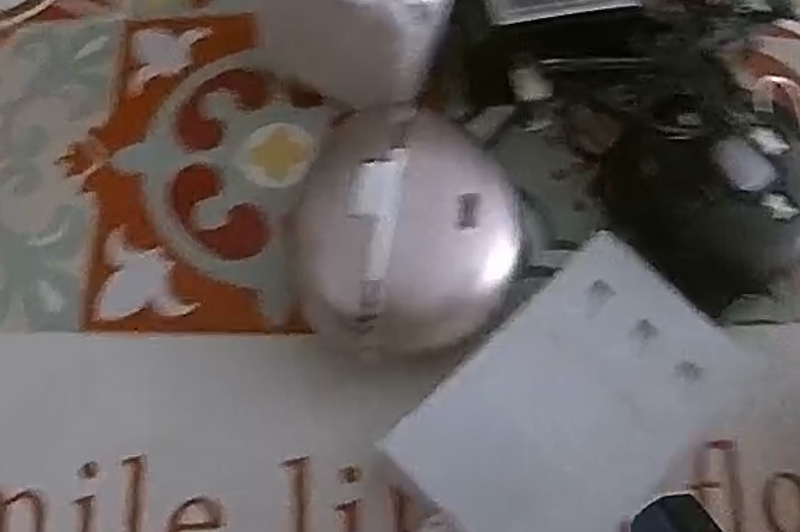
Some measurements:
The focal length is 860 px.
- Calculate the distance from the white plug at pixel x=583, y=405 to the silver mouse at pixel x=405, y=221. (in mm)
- I'd say 55 mm.
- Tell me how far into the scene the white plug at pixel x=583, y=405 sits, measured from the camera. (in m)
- 0.174 m, roughly.
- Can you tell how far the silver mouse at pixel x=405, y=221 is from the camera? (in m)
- The depth is 0.180 m.
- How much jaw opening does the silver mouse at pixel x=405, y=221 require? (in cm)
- 4.9 cm
